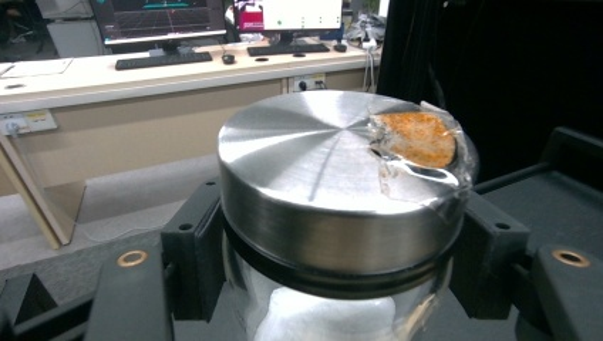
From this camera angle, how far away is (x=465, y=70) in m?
1.101

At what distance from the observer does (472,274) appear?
0.253 ft

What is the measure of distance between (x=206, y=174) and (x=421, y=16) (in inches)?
63.46

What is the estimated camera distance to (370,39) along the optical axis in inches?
70.01

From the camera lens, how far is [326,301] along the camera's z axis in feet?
0.207

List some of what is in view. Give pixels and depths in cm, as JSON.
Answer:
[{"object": "silver metal lid", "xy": [334, 176], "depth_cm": 6.1}]

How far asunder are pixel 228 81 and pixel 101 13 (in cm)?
77.3

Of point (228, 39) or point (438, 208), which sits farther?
point (228, 39)

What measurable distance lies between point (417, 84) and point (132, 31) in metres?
1.481

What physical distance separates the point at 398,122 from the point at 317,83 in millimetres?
1646

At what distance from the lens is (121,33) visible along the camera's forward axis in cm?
162.5

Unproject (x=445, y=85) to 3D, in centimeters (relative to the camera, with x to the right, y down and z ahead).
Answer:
(55.8, -32.8, 118.7)

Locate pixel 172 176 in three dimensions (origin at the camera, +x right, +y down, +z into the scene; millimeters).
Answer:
(-867, 40, 2091)

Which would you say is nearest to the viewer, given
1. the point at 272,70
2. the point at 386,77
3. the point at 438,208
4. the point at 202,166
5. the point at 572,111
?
the point at 438,208

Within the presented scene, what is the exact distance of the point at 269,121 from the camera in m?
0.080

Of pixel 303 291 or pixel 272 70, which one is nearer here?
pixel 303 291

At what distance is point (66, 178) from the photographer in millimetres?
1441

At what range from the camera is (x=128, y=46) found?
5.502ft
